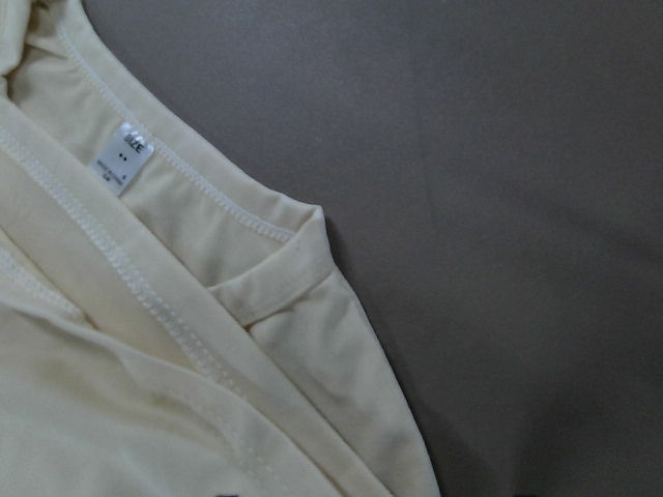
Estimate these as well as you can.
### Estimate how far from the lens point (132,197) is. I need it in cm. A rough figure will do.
19 centimeters.

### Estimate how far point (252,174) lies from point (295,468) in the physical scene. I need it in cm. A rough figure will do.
10 centimeters.

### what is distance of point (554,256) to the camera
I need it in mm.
148 millimeters.

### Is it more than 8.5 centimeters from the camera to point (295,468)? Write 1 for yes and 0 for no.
1

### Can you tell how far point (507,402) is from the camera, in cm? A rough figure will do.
15 centimeters.

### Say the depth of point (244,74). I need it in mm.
183 millimeters.

